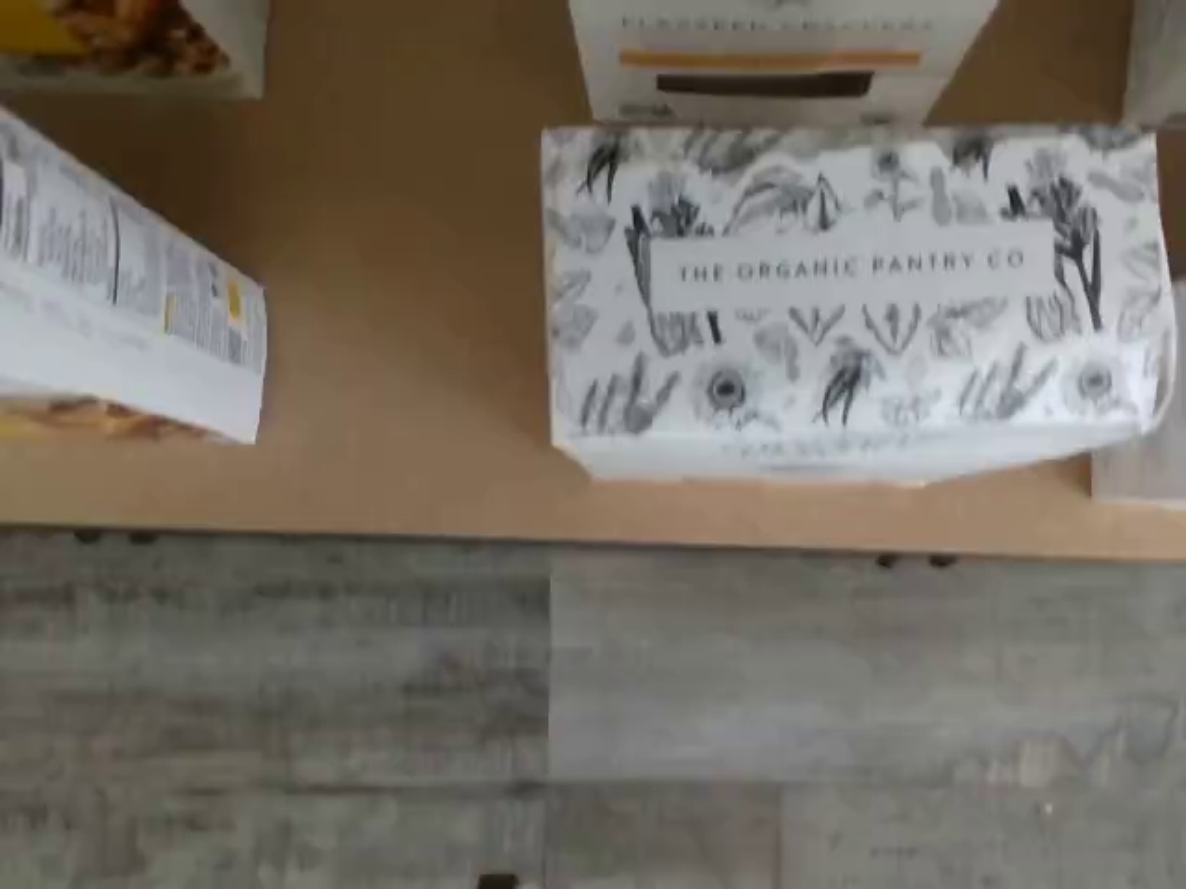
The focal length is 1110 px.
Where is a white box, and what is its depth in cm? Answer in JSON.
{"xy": [768, 63], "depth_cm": 31.9}
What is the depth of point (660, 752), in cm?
46.9
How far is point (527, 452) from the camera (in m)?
0.41
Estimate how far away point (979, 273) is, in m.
0.22
